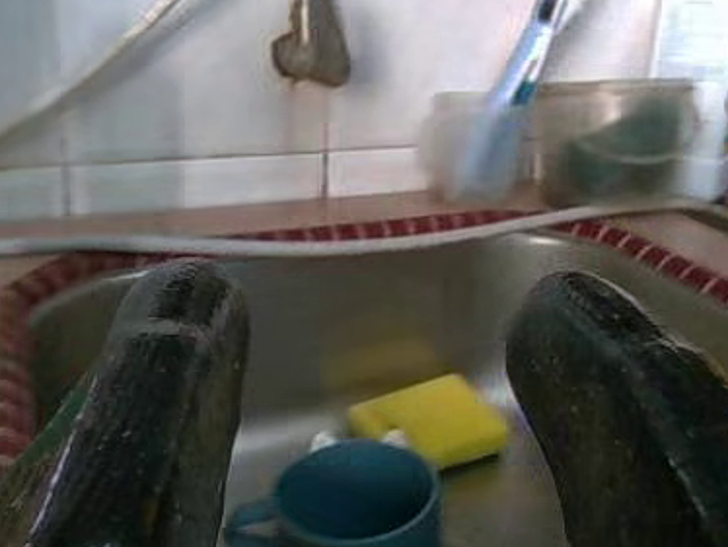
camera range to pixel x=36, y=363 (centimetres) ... 38.5
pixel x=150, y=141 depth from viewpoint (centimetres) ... 52.3
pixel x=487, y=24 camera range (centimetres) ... 59.4
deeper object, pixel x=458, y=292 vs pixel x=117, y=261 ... pixel x=458, y=292
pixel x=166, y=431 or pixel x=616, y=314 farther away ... pixel x=616, y=314
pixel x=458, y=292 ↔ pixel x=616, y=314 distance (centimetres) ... 47.5
